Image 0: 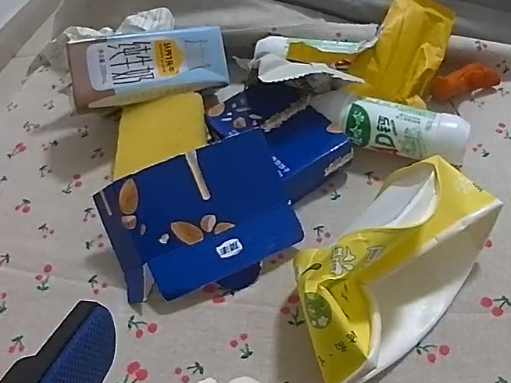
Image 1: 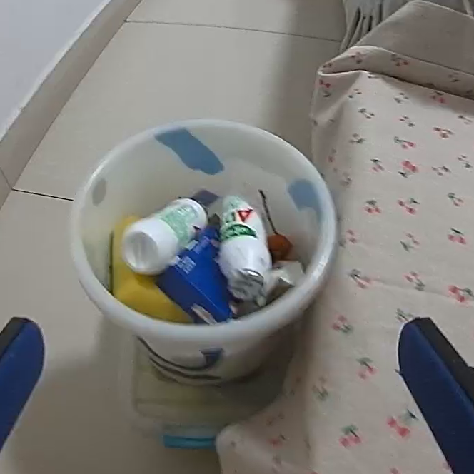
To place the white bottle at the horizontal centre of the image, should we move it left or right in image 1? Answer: right
